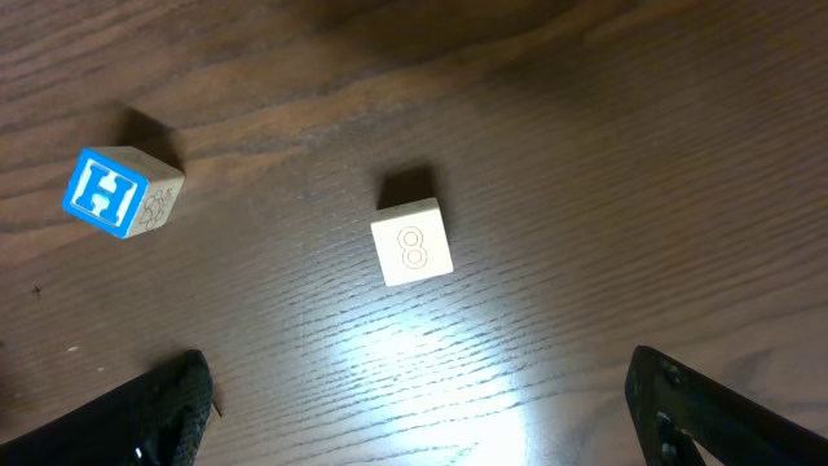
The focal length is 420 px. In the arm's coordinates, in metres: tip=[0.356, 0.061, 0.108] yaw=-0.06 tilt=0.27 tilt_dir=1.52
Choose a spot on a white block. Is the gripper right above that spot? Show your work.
White block: at (406, 225)
Where the gripper would land: (411, 278)
Offset right in the picture: about -0.002 m
Offset up in the picture: about 0.024 m
Picture right, in the arm's axes = (cos(yaw), sin(yaw)) = (cos(-0.06), sin(-0.06)) = (0.998, -0.060)
Picture up, in the arm's axes = (-sin(yaw), cos(yaw)) = (0.060, 0.998)
Move = offset right * picture right + offset up * picture up = -0.002 * (0.998, -0.060) + 0.024 * (0.060, 0.998) = (-0.001, 0.024) m
New position = tip + move = (0.356, 0.061) + (-0.001, 0.024) = (0.355, 0.085) m
Distance to move = sqrt((-0.001)^2 + 0.024^2) = 0.024 m
Lined up (within 0.02 m)? 0.024 >= 0.02, so no
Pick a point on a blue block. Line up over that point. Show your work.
Blue block: at (108, 188)
Where the gripper would land: (411, 278)
Offset right in the picture: about -0.130 m
Offset up in the picture: about 0.038 m
Picture right, in the arm's axes = (cos(yaw), sin(yaw)) = (cos(-0.06), sin(-0.06)) = (0.998, -0.060)
Picture up, in the arm's axes = (-sin(yaw), cos(yaw)) = (0.060, 0.998)
Move = offset right * picture right + offset up * picture up = -0.130 * (0.998, -0.060) + 0.038 * (0.060, 0.998) = (-0.127, 0.046) m
New position = tip + move = (0.356, 0.061) + (-0.127, 0.046) = (0.229, 0.107) m
Distance to move = sqrt((-0.127)^2 + 0.046^2) = 0.135 m
Lined up before moving (within 0.02 m)? 0.135 >= 0.02, so no
